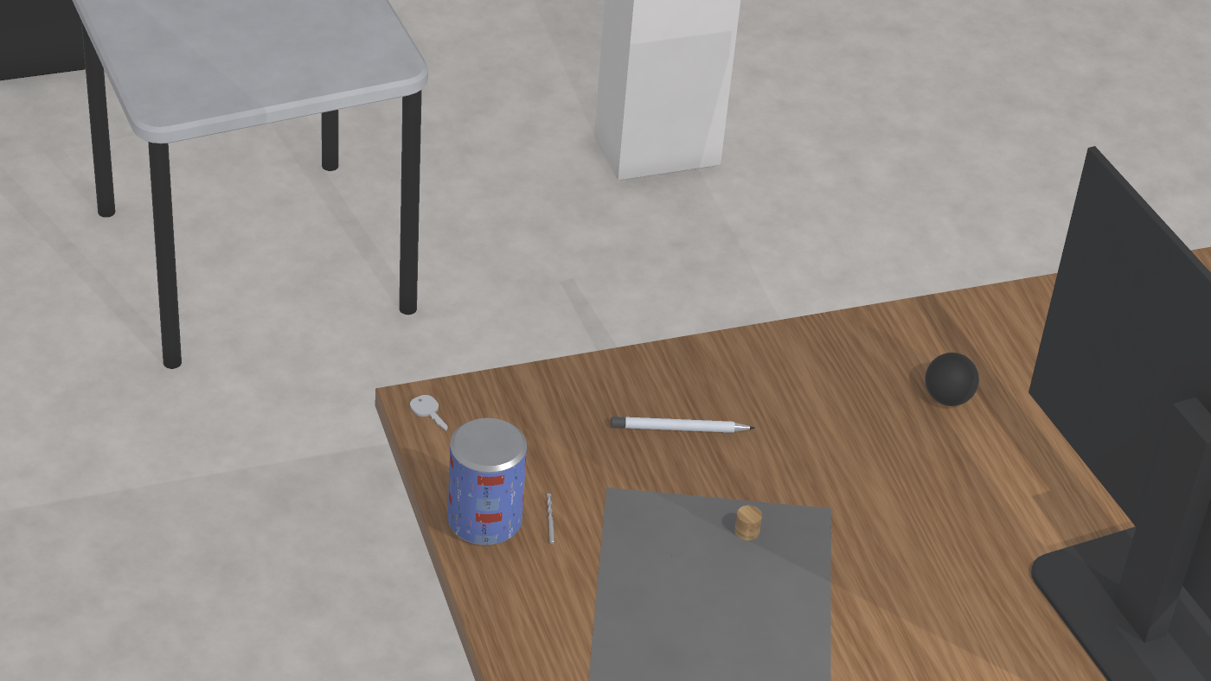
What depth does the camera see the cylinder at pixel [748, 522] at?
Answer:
253cm.
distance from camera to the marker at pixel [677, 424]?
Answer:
265cm.
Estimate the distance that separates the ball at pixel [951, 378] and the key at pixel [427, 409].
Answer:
55cm.
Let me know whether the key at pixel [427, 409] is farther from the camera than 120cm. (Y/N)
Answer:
Y.
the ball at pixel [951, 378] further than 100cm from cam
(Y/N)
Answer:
Y.
